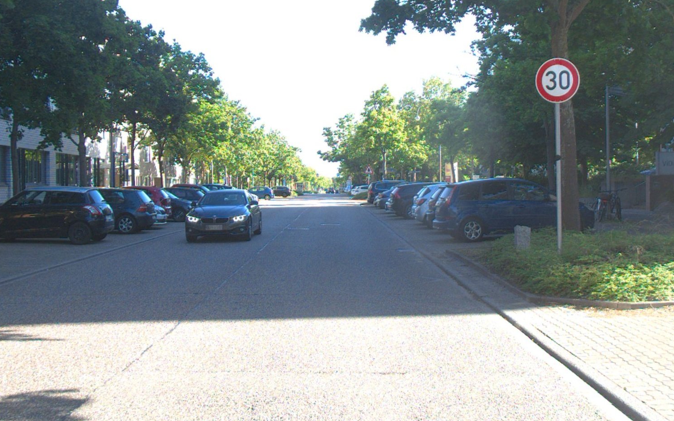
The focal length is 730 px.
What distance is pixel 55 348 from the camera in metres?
6.92

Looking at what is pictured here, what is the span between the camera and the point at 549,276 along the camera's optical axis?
31.6 ft

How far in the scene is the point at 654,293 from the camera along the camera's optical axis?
8.81 meters

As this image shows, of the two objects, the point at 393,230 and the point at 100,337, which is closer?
the point at 100,337

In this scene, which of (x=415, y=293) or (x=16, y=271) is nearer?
(x=415, y=293)

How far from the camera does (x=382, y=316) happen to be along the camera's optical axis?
8691 mm

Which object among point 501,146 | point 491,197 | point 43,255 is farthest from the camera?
point 501,146

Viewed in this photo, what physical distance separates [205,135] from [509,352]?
49.3 metres

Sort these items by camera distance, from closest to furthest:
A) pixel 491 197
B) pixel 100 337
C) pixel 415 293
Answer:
pixel 100 337 < pixel 415 293 < pixel 491 197

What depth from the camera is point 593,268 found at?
9.49 m

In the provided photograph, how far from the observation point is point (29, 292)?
36.1 ft

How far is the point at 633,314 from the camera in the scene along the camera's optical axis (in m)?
8.20

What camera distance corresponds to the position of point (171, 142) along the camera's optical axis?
1955 inches

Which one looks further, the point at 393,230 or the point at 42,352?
the point at 393,230

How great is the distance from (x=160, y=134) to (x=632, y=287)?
4513cm

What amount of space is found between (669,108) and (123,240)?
57.4ft

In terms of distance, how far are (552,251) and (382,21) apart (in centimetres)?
850

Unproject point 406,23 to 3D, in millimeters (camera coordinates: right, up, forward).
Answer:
(1650, 4215, 17044)

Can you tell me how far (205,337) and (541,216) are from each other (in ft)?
44.1

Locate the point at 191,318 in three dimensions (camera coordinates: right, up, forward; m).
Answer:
(-1.69, -1.19, 8.51)

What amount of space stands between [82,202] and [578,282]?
14.4 metres

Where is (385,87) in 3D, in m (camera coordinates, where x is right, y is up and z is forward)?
(3.97, 9.53, 58.93)

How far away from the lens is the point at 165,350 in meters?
6.66
